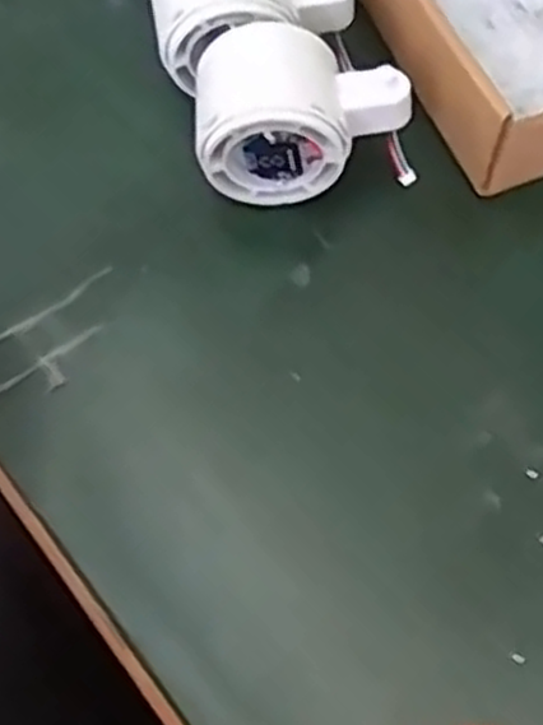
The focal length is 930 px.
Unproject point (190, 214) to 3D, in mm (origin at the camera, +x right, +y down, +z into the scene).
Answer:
(-33, -61, 384)

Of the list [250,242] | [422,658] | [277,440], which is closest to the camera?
[422,658]

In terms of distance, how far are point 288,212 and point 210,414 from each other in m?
0.092

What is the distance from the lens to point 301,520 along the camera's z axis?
1.087 feet

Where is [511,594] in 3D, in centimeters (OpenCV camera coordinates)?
(8.2, 7.8, 31.8)

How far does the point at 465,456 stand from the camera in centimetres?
34.0

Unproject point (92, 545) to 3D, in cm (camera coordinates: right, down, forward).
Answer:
(-5.7, 5.9, 32.0)

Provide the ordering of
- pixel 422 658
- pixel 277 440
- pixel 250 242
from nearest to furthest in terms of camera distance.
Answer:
1. pixel 422 658
2. pixel 277 440
3. pixel 250 242

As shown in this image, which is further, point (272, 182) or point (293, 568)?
point (272, 182)

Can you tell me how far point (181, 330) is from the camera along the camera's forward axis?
36.1cm

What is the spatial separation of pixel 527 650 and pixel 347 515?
7.4 cm

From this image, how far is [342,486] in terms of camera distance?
0.337 metres

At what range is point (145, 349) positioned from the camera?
0.357m

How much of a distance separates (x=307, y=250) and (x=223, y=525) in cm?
11.5

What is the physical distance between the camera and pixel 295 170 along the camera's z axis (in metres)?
0.366

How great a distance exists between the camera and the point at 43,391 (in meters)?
0.347

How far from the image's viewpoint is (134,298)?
0.366 meters

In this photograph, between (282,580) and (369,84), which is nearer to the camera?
(282,580)

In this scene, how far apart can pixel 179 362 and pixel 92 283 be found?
4.8 cm

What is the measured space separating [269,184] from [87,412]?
11.4 cm

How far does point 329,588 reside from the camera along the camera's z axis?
12.68 inches

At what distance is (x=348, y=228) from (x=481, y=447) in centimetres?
10.7

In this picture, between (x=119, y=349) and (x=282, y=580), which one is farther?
(x=119, y=349)
